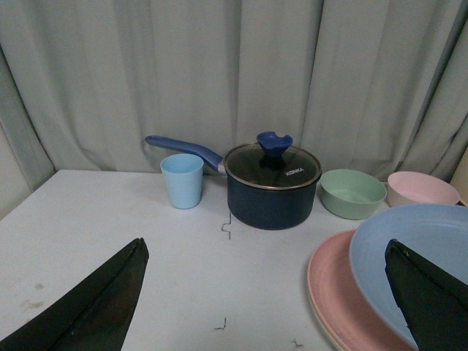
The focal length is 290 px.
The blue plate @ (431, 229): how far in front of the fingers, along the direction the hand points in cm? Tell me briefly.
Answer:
Around 25.1 centimetres to go.
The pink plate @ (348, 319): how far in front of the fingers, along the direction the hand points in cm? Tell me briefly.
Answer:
Around 13.9 centimetres to go.
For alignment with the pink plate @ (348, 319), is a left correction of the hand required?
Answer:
no
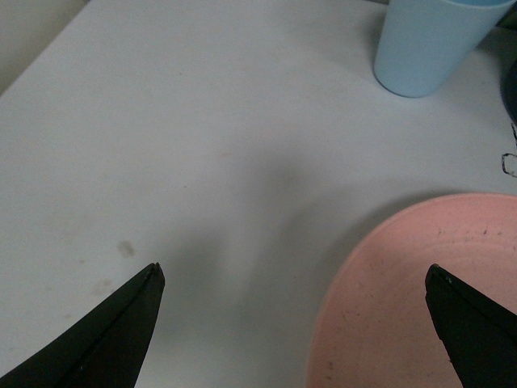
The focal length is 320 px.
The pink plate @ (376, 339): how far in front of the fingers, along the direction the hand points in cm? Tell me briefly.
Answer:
Around 3.4 centimetres to go.
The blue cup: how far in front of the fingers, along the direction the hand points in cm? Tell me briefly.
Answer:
Around 15.9 centimetres to go.
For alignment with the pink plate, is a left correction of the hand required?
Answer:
no
